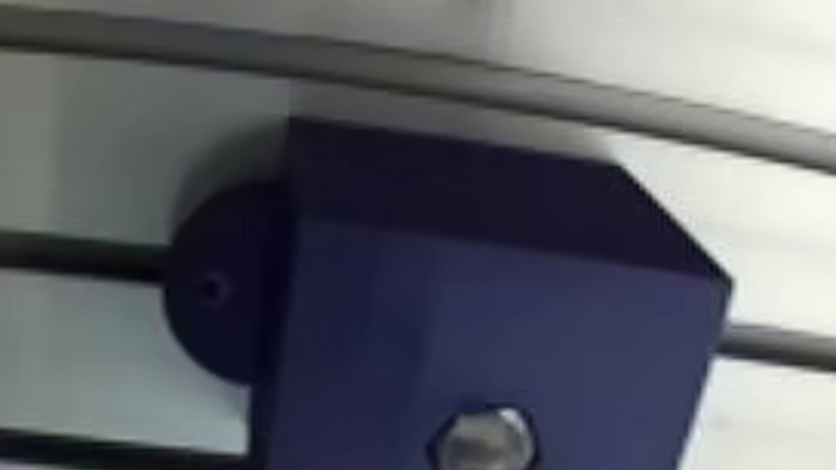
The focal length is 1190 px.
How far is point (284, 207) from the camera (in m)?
0.207
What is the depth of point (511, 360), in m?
0.195
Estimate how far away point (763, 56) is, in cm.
23.9
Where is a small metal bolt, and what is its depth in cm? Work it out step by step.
Location: (505, 440)
Edges: (432, 454), (532, 437)
Apparent size = √((532 − 432)² + (454 − 437)²) = 101 px
Physical size ≈ 1.7 cm
Distance = focal length × physical size ÷ apparent size = 1190 × 1.7 ÷ 101 = 20.0 cm
